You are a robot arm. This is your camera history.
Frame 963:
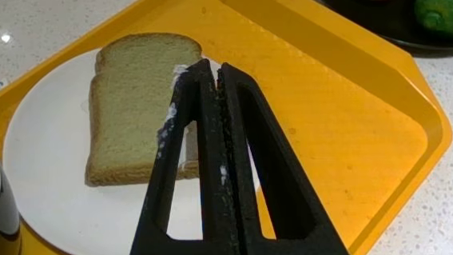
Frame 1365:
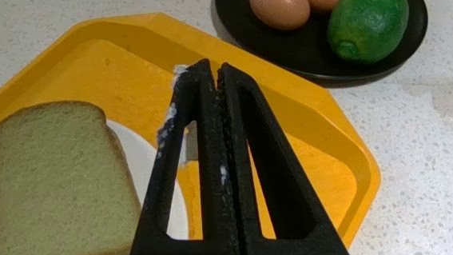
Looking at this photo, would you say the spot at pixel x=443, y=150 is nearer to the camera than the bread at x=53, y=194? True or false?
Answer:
False
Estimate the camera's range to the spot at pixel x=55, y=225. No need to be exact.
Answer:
35 cm
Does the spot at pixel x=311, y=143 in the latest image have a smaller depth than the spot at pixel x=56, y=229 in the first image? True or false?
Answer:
False
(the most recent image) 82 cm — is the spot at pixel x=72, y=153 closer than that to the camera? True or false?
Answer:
True
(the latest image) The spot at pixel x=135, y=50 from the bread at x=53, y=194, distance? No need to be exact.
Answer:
17 cm
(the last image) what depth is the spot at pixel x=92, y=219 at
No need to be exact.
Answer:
35 cm
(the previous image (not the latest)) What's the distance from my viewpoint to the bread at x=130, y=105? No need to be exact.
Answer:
42 cm
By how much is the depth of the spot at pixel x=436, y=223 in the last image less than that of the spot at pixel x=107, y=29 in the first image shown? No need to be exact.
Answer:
7 cm
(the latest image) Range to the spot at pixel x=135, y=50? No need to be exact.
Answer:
48 cm
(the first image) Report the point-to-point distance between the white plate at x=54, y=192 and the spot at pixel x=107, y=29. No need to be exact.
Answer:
17 cm
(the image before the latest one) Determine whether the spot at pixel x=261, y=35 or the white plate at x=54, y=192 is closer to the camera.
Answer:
The white plate at x=54, y=192
